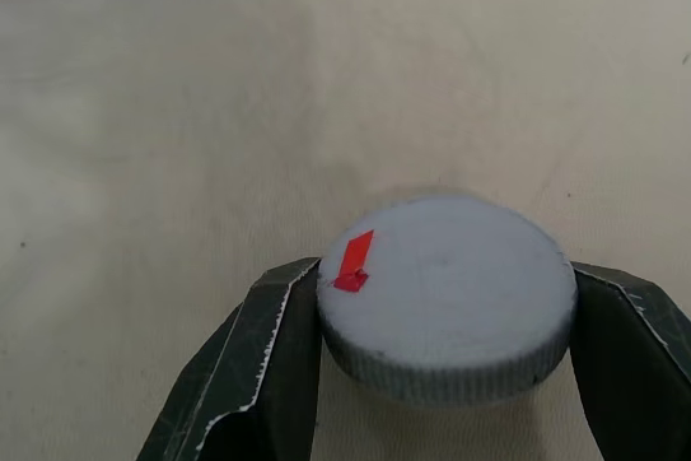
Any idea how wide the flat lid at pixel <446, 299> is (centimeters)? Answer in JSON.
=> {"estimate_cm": 4.4}
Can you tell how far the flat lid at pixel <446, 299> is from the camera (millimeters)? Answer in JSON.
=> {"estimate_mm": 84}
